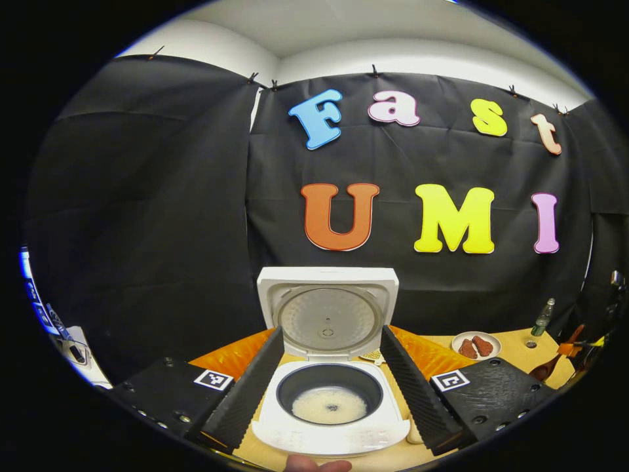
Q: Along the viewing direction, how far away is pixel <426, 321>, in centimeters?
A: 67.5
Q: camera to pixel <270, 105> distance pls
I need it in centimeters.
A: 89.3
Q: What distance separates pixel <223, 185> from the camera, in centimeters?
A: 80.2
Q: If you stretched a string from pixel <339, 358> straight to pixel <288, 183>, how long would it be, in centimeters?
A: 77.4
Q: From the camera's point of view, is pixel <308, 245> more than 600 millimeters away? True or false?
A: True
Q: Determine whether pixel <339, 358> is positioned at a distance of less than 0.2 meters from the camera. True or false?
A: False
